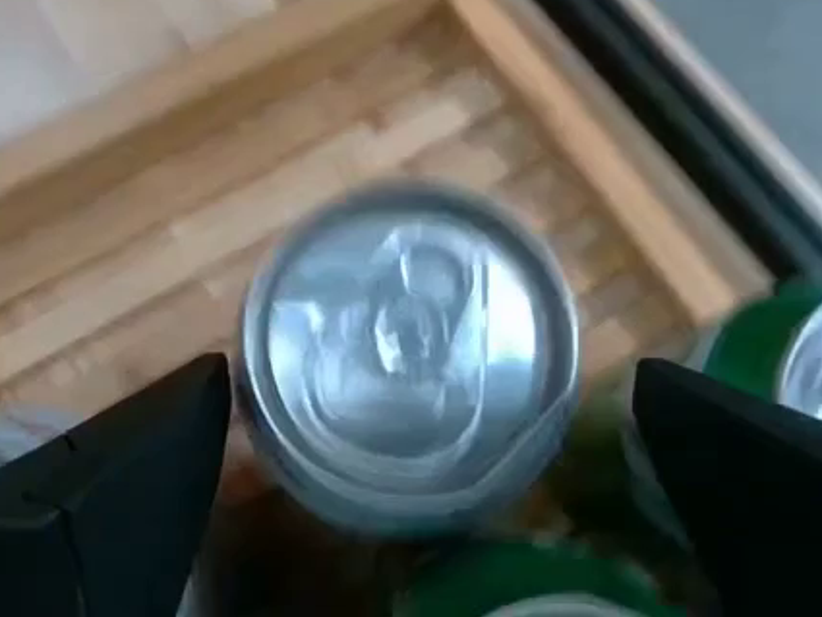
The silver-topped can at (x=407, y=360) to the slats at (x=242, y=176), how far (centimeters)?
15.7 centimeters
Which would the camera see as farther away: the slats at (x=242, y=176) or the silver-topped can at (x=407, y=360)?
The slats
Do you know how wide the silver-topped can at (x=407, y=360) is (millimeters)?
56 millimeters
